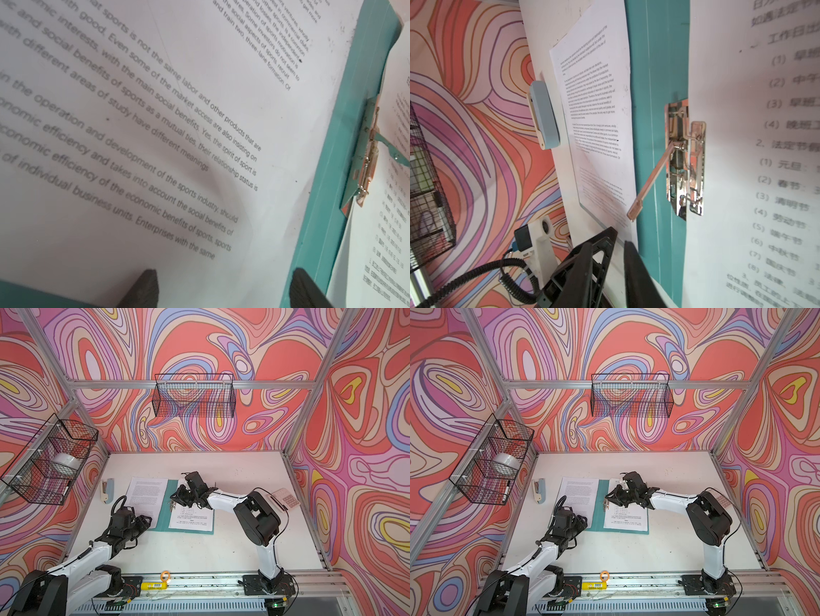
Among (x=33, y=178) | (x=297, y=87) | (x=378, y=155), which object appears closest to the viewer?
(x=33, y=178)

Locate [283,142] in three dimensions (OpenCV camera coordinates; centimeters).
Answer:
(4.7, -0.7, 14.0)

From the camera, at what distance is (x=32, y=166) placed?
0.080 metres

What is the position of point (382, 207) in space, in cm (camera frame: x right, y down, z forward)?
(15.7, 4.4, 20.4)

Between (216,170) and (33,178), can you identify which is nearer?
(33,178)

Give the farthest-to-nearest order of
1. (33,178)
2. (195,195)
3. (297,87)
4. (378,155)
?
1. (378,155)
2. (297,87)
3. (195,195)
4. (33,178)

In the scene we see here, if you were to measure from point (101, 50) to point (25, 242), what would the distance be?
0.213 ft

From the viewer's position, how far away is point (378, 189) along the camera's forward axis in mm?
200

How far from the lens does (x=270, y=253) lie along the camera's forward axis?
13.4 centimetres

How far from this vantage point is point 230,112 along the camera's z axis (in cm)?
12.1

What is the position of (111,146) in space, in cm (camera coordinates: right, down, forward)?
(-3.5, -0.3, 9.2)

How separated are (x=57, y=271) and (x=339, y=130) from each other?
0.181 m

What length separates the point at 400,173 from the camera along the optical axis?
0.750 feet

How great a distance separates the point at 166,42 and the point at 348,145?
153 mm

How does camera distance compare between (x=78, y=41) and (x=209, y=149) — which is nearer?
(x=78, y=41)

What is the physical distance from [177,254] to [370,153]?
17.0cm

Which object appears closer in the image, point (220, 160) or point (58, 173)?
point (58, 173)

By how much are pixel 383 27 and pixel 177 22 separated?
0.221 m

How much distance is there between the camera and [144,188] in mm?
99

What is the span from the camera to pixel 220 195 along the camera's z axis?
117mm

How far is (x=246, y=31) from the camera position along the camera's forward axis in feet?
0.417

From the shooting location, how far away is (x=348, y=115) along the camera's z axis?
0.180 meters

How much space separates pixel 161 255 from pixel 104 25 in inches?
3.41
